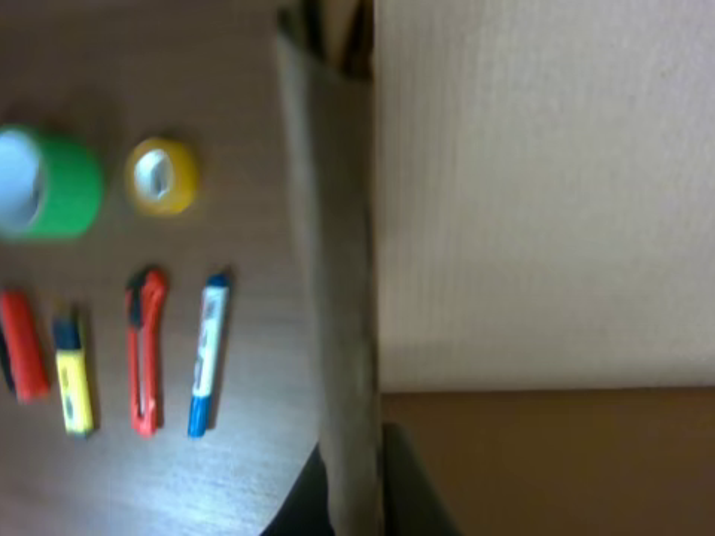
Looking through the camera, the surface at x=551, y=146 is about 13.9 centimetres away.
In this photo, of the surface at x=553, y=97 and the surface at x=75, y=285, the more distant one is the surface at x=75, y=285.
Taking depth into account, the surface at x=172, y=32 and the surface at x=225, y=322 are 24.0 centimetres apart.
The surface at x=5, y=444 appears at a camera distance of 51.5 centimetres.
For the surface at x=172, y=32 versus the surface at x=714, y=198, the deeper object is the surface at x=172, y=32.
